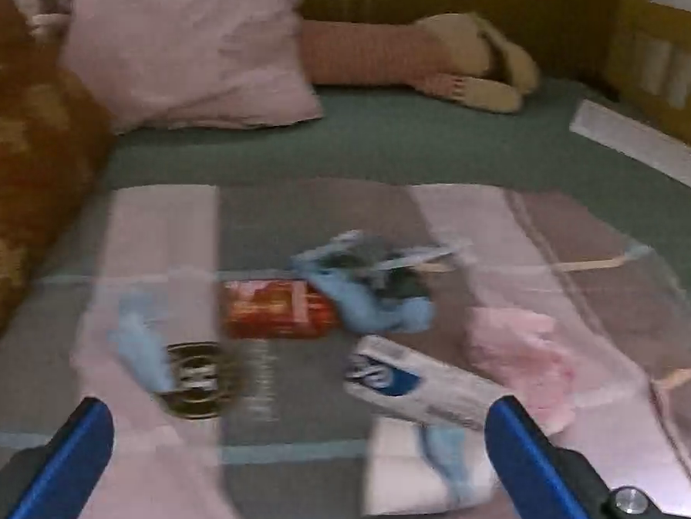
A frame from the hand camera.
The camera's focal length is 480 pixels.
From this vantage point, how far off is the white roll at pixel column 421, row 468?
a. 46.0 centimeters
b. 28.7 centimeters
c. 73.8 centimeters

b

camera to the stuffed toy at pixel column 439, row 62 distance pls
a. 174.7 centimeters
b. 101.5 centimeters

b

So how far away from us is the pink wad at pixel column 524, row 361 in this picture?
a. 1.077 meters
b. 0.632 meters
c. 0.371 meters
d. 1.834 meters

c

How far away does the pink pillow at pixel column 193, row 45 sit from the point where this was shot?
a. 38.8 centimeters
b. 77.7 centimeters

b

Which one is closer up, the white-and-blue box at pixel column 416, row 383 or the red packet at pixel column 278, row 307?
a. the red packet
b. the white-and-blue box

b

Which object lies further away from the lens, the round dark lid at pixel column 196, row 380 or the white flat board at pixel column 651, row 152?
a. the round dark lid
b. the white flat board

b

